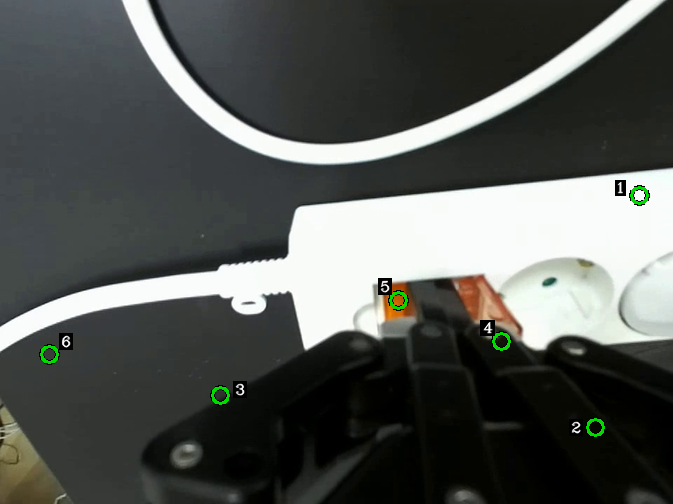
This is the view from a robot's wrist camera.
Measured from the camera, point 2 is 3 inches away.
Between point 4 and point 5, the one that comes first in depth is point 4.
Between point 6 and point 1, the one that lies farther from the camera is point 6.
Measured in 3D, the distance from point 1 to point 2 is 4 inches.
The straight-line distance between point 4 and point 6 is 8 inches.
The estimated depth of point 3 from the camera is 10 inches.
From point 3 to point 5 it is 5 inches.
